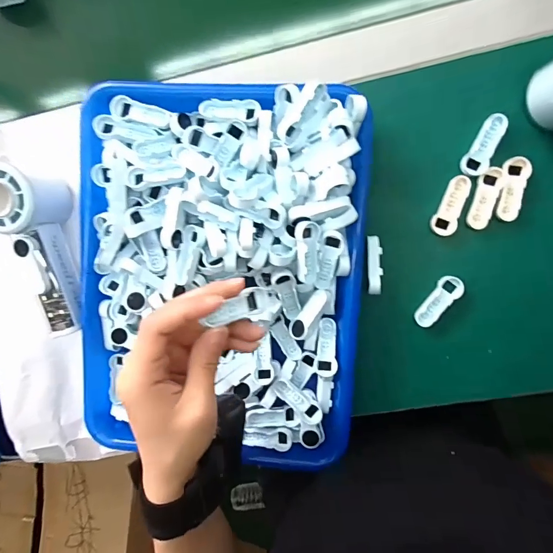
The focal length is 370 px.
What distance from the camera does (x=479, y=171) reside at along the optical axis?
1.028 ft

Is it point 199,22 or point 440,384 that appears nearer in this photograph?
point 440,384

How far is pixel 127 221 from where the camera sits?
29.8cm

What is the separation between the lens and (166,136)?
0.322 m

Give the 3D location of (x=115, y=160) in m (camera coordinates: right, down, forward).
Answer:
(-0.139, -0.101, 0.323)

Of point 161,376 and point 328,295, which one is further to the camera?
point 328,295

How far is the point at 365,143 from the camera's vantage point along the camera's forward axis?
300 mm

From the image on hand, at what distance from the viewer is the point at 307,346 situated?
13.07 inches

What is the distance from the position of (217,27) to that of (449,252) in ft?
2.235

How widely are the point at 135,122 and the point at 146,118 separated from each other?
0.036 ft

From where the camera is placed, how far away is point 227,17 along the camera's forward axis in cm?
73.8

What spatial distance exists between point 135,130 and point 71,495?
2.077ft

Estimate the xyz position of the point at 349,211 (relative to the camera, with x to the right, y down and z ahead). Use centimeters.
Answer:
(5.7, -5.1, 29.2)

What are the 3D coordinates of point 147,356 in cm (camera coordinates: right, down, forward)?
(-7.3, 4.5, 21.1)

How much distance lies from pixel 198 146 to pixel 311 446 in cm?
28.3

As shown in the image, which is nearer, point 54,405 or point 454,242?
point 454,242

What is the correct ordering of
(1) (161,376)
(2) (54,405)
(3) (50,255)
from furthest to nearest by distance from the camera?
(2) (54,405)
(3) (50,255)
(1) (161,376)

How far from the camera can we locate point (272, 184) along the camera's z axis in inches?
12.23

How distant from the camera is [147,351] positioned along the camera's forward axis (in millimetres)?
211

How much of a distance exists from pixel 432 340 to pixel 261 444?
0.596 feet

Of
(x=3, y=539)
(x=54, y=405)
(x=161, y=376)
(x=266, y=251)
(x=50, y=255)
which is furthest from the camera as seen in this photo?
(x=3, y=539)

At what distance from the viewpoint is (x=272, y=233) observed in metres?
0.309

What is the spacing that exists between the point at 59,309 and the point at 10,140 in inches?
7.14
